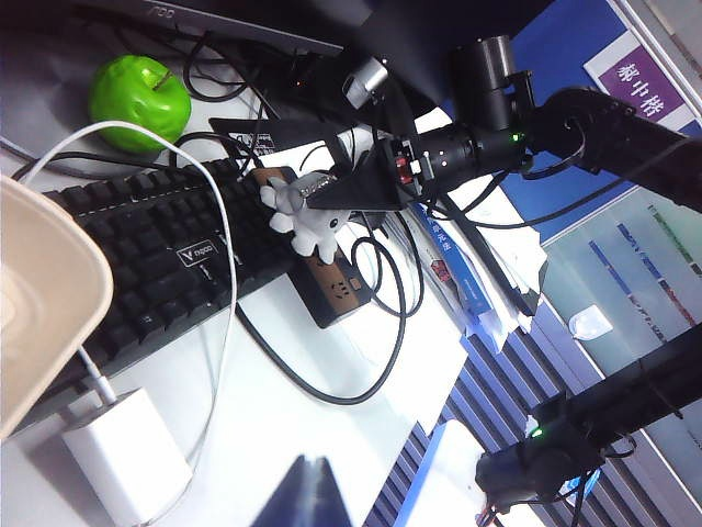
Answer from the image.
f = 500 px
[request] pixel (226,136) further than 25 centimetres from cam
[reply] yep
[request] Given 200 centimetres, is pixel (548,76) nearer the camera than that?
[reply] yep
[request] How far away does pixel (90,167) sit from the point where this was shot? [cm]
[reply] 42.0 centimetres
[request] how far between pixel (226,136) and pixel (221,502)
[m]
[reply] 0.406 metres
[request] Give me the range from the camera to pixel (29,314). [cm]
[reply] 28.4 centimetres
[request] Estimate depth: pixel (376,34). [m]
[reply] 0.667 metres
